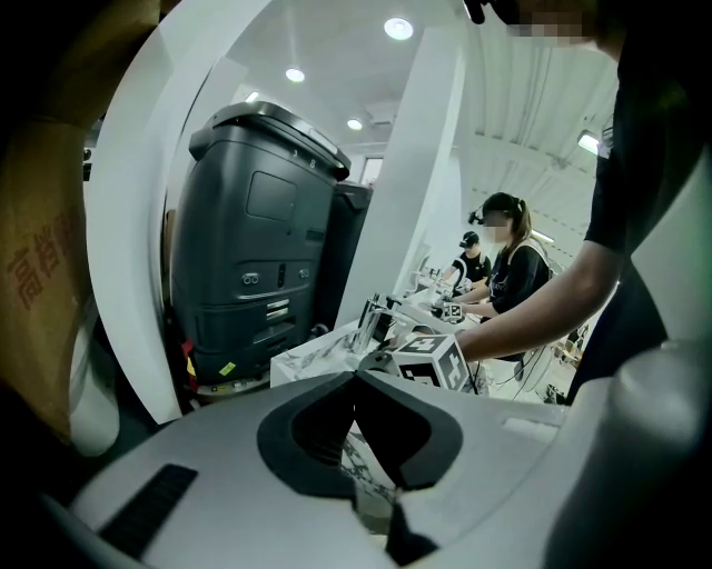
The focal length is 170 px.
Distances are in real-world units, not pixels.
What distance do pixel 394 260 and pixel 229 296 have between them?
61.4 centimetres

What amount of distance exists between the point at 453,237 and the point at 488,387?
197.09 inches

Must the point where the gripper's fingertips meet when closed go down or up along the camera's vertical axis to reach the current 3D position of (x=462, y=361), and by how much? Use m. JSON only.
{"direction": "down", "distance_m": 0.047}

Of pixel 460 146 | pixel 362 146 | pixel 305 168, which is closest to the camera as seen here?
pixel 305 168

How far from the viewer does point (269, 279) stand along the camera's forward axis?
53.3 centimetres

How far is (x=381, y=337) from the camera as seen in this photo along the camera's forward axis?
50.2 cm

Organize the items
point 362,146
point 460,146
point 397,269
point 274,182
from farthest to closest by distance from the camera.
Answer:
point 362,146
point 460,146
point 397,269
point 274,182

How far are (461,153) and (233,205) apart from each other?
302.2 centimetres

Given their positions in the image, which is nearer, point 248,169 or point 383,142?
point 248,169

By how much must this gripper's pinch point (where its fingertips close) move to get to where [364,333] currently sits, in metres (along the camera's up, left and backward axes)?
(-0.073, -0.014, -0.303)

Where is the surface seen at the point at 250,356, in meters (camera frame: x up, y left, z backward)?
(-0.274, 0.398, -0.549)

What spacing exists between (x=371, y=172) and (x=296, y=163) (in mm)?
4787

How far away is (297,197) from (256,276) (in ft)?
0.958

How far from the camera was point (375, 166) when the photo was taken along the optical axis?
4.175 meters

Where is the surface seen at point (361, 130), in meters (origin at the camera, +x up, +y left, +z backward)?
(4.002, -0.137, -3.451)

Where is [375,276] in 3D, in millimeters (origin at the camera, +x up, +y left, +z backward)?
(36, -89, -750)

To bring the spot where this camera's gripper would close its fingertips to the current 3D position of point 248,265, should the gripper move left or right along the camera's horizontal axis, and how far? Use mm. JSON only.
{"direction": "left", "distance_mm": 329}

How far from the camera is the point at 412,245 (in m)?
0.665

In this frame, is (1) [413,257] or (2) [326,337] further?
(1) [413,257]

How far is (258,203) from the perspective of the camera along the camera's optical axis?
40.6 cm

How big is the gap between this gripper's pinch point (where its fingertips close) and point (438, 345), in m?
0.115

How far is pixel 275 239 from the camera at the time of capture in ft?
1.633

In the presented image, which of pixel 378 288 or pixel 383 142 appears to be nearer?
pixel 378 288

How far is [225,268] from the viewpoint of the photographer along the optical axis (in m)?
0.399

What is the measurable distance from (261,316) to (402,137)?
3.128ft

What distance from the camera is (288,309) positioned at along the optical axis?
66.0cm

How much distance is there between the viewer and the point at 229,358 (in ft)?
1.567
